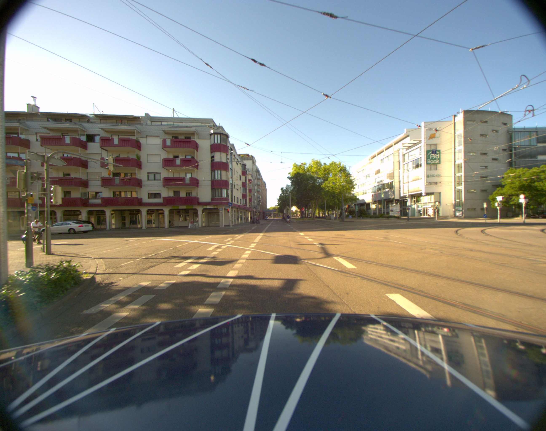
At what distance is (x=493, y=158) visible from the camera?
4688 centimetres

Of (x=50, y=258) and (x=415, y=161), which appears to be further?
(x=415, y=161)

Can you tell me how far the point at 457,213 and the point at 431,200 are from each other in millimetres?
6378

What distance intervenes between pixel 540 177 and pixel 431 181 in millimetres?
16708

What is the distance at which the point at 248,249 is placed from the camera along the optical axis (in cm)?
942

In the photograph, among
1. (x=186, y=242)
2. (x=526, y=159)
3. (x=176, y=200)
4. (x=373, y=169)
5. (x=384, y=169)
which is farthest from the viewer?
(x=373, y=169)

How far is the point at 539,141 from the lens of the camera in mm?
45383

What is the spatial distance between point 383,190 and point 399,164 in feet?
34.6

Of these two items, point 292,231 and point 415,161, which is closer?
point 292,231

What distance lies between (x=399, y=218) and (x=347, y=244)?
50.3 meters

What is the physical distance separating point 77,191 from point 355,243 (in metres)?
37.6

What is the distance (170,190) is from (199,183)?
439cm

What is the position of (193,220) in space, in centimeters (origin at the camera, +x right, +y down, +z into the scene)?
(-1253, 44, 2993)

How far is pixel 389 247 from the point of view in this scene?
10.1 meters

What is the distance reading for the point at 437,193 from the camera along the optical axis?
50153 mm

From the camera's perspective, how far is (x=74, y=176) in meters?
27.8

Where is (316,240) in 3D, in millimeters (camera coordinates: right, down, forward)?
(3065, 1619, 13929)

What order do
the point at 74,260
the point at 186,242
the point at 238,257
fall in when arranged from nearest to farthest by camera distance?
1. the point at 238,257
2. the point at 74,260
3. the point at 186,242

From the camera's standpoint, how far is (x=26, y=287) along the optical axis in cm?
358

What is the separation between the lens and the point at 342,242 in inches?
488

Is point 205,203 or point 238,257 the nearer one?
point 238,257

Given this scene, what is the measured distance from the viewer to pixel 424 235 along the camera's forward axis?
14.8 meters

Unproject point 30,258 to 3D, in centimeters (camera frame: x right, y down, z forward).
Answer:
(-1075, 182, 847)
